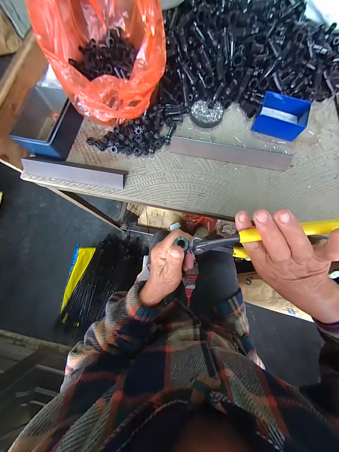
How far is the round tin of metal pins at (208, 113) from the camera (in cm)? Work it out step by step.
Edge pixels: (189, 114), (223, 114)
Actual span ≈ 8.7 cm
Span in pixels = 223 - 189 = 34 px
Focal length ≈ 160 px
Distance = focal length * actual span / span in pixels = 160 * 8.7 / 34 = 40.9 cm
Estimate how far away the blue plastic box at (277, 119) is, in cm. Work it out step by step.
Edge pixels: (260, 110), (307, 123)
Actual span ≈ 12.0 cm
Span in pixels = sqrt((307 - 260)^2 + (123 - 110)^2) = 49 px
Distance = focal length * actual span / span in pixels = 160 * 12.0 / 49 = 39.2 cm
